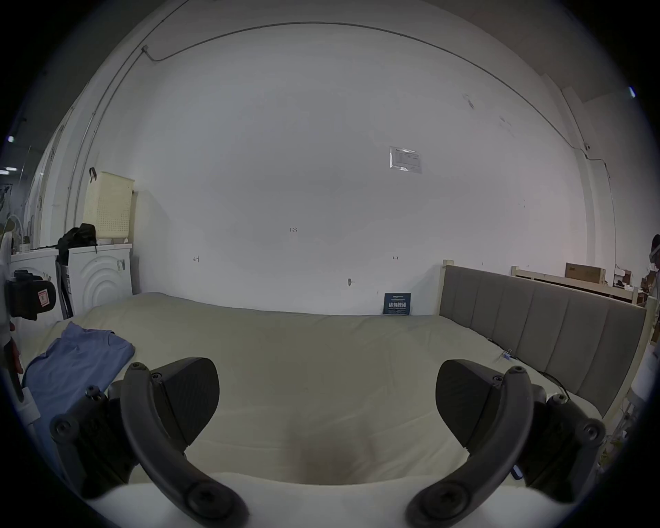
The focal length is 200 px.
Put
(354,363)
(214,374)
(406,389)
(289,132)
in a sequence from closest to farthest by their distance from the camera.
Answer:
1. (214,374)
2. (406,389)
3. (354,363)
4. (289,132)

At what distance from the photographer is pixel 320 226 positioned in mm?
1085

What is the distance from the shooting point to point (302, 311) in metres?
1.117

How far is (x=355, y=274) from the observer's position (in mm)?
1122

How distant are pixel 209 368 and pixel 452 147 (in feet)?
5.404

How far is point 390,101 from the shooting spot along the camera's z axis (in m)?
1.019

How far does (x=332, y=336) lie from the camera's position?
0.784 metres

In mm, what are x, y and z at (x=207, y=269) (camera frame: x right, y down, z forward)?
(-765, 30, 1065)

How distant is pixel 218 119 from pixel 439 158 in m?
1.553

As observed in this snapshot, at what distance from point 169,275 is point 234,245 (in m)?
0.581

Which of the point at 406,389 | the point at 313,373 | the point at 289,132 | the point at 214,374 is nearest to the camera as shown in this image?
the point at 214,374

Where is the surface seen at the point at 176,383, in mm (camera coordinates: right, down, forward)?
(-55, 43, 47)

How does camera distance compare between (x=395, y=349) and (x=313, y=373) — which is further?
(x=395, y=349)

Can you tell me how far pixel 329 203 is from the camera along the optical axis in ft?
3.529

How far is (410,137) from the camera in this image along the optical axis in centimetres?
105.7

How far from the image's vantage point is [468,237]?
44.82 inches

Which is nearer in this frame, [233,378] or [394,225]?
[233,378]

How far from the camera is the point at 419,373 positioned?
0.492 m

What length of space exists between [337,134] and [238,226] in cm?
82.1

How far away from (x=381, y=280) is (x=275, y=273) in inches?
24.35

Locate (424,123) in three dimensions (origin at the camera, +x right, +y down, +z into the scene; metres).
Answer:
(0.667, -0.999, 1.048)

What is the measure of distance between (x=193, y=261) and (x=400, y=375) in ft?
4.162

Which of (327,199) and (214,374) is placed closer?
(214,374)
